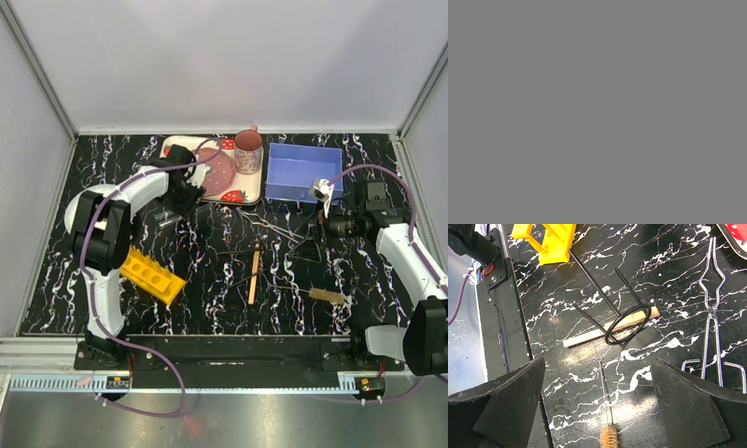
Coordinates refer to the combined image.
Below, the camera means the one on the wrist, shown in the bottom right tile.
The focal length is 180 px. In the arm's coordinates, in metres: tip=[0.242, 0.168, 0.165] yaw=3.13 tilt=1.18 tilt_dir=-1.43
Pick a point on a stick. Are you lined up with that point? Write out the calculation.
Stick: at (588, 336)
Spot straight below the gripper: (633, 375)
Gap right in the picture ≈ -0.073 m
Gap up in the picture ≈ 0.070 m
Picture right, in the arm's axes = (cos(yaw), sin(yaw)) = (cos(3.13), sin(3.13)) = (-1.000, 0.012)
Picture up, in the arm's axes = (-sin(yaw), cos(yaw)) = (-0.012, -1.000)
Move = gap right × picture right + gap up × picture up = -0.073 × (-1.000, 0.012) + 0.070 × (-0.012, -1.000) = (0.072, -0.071) m
Target = tip + move = (0.242, 0.168) + (0.072, -0.071) = (0.314, 0.097) m
Length of the move = √(0.072² + (-0.071)²) = 0.101 m
Lined up (within 0.02 m)? 0.101 ≥ 0.02, so no
